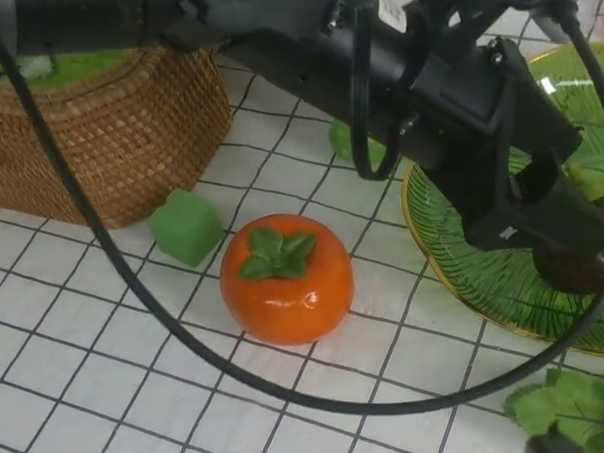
how wide the persimmon at <287, 264> is in centimeters? Just the number. Answer: 8.1
So how far away from us is the persimmon at <287, 264> in this picture in centimeters? Just the number. Answer: 50.5
